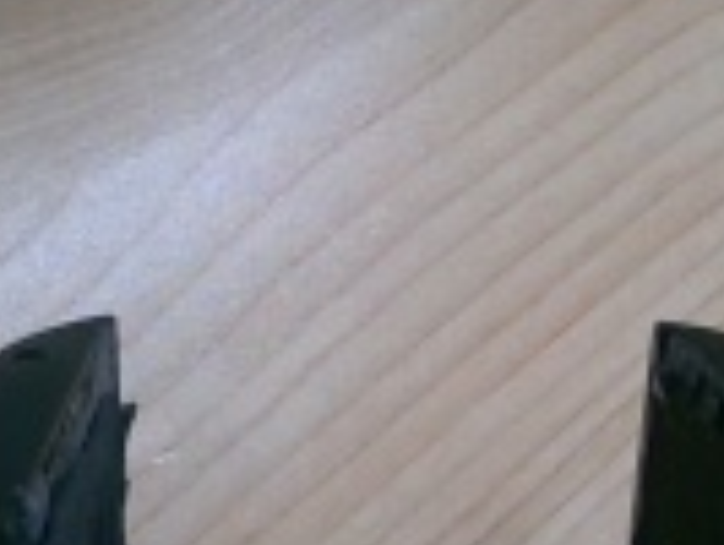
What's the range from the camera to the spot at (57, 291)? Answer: It's roughly 148 mm from the lens.
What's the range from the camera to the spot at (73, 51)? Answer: It's roughly 162 mm from the lens.
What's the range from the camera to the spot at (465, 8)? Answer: It's roughly 199 mm from the lens.
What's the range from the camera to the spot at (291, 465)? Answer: It's roughly 155 mm from the lens.
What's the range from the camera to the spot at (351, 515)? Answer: It's roughly 157 mm from the lens.
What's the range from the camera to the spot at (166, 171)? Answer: It's roughly 162 mm from the lens.
